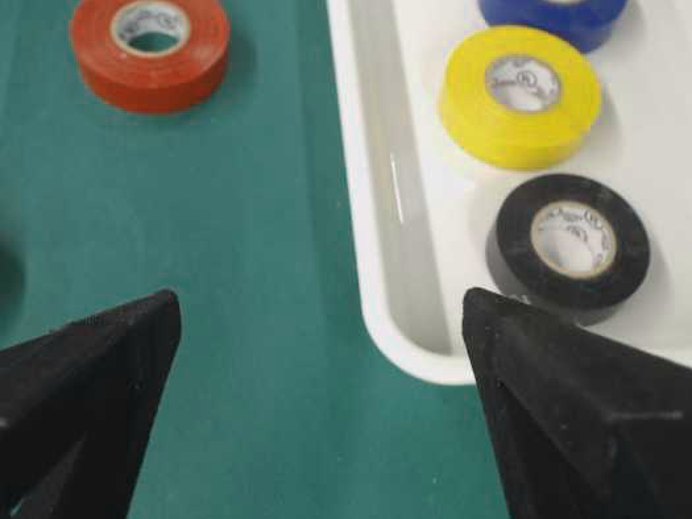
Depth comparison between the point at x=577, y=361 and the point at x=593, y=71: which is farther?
The point at x=593, y=71
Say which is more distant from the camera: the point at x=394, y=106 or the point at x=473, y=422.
The point at x=394, y=106
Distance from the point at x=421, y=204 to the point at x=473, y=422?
10.3 cm
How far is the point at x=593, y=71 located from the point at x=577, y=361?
33.0 cm
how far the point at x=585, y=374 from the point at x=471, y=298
4.6 cm
